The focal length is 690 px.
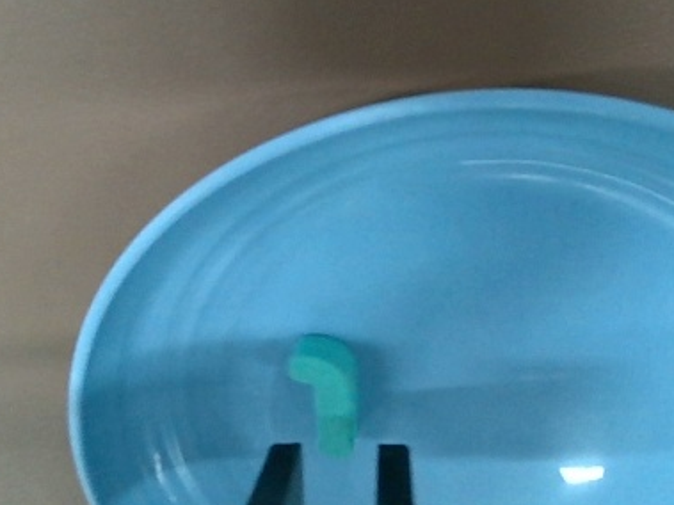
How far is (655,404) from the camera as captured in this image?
0.537ft

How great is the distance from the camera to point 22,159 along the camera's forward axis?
161 millimetres

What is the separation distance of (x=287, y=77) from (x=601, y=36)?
6.3cm

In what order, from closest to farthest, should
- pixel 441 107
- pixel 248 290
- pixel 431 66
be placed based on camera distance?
1. pixel 441 107
2. pixel 431 66
3. pixel 248 290

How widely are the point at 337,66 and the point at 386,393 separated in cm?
8.2

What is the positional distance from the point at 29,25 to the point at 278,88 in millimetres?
53

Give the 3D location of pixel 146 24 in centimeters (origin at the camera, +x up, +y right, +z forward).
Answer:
(4.7, -3.9, 14.1)

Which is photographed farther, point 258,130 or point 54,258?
point 54,258

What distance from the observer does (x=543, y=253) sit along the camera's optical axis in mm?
148

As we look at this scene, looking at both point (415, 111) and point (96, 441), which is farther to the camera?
point (96, 441)

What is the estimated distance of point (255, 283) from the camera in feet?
0.53

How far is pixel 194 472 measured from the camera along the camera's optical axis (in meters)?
0.19

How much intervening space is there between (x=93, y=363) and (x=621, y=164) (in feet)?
0.39

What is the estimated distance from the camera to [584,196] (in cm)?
13.9

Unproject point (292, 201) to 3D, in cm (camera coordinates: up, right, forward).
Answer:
(1.1, -0.9, 14.5)

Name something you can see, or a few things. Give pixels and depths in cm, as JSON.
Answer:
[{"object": "blue plate", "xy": [662, 324], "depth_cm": 15.2}]

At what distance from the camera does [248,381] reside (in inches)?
6.96

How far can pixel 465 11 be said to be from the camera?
0.427 ft
